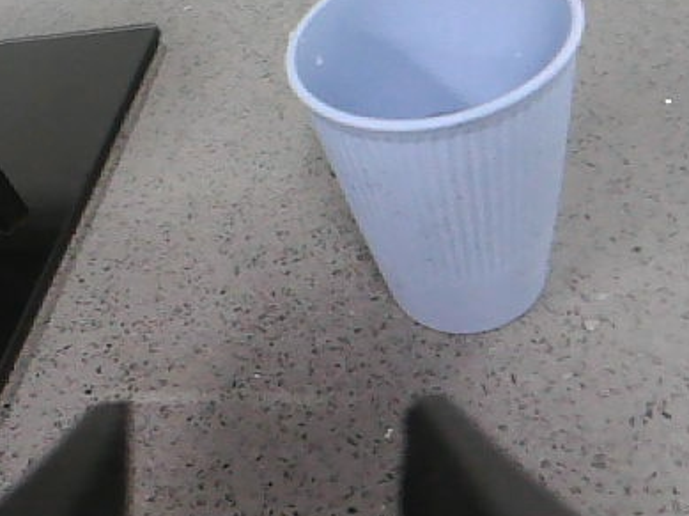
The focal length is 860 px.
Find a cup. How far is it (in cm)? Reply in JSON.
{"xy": [449, 139], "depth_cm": 21.9}
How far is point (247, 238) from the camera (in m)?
0.366
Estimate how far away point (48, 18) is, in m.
0.545
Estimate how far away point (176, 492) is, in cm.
29.1
